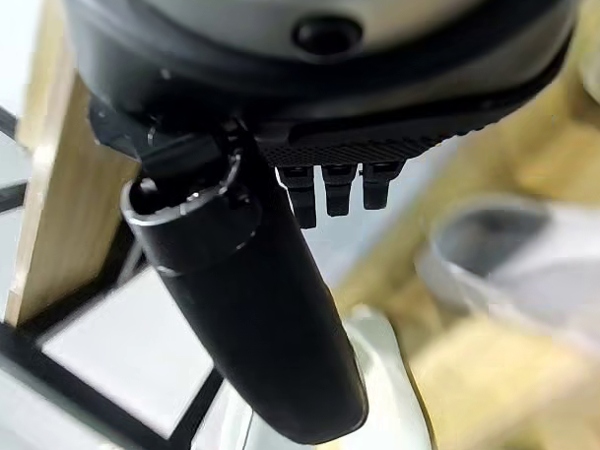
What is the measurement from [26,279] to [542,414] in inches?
16.33

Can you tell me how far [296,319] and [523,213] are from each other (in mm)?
239

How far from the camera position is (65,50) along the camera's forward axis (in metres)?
0.177

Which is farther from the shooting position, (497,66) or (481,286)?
(481,286)

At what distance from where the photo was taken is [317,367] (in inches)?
2.97

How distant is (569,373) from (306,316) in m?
0.217

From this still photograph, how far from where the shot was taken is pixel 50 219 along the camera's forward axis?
9.36 inches

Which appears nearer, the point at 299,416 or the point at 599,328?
the point at 299,416

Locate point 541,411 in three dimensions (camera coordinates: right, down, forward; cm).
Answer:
(15.6, 12.1, 18.7)

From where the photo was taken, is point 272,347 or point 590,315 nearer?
point 272,347

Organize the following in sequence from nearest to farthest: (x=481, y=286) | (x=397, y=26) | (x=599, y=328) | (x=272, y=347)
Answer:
(x=397, y=26), (x=272, y=347), (x=599, y=328), (x=481, y=286)

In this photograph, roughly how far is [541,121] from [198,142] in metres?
0.390

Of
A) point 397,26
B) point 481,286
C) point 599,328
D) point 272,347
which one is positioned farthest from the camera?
point 481,286

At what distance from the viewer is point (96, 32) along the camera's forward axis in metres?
0.043

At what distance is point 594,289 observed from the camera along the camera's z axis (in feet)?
0.558

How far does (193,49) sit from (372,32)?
2.5cm

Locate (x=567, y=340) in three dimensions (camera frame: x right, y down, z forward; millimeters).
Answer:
(166, 72, 181)

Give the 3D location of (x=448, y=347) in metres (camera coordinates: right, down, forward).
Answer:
(0.144, 0.118, 0.284)

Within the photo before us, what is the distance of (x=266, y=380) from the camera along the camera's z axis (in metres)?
0.072

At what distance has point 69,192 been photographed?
23.5 cm

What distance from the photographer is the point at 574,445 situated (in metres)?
0.185

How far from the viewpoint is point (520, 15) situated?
3.9 cm

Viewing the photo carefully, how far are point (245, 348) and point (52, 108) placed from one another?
21.7cm
